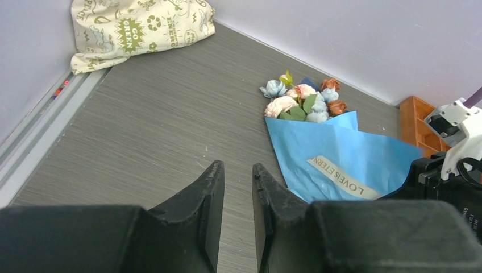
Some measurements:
(1) How far should the hand move laterally to line up with the bouquet at (342, 163)? Answer in a sentence.
Solution: For the fingers to line up with the bouquet at (342, 163), the hand should shift 175 millimeters to the right.
(2) how far ahead of the gripper tips is the bouquet at (342, 163) along its axis
Answer in a sentence.
Solution: Along the tool axis, the bouquet at (342, 163) sits beyond the tool tip by 152 millimeters.
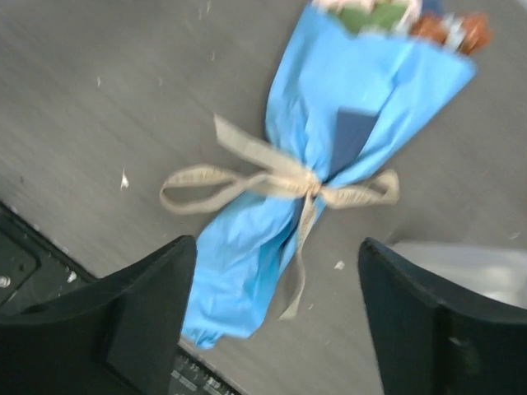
(3) How far should the hand move laterally to line up with the blue paper at (394, 77)? Answer in a sentence.
Solution: For the fingers to line up with the blue paper at (394, 77), the hand should shift 134 millimeters to the right.
(4) how far ahead of the gripper tips is the blue paper at (394, 77) along its axis
Answer in a sentence.
Solution: Along the tool axis, the blue paper at (394, 77) sits beyond the tool tip by 290 millimeters.
